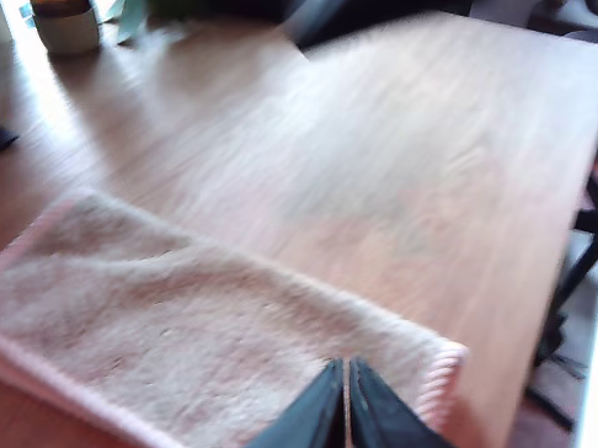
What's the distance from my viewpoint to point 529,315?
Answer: ~13.4 inches
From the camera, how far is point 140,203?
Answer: ~16.8 inches
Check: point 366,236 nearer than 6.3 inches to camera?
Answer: Nope
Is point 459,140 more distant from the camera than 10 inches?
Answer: Yep
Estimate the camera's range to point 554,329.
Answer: ~47.2 inches
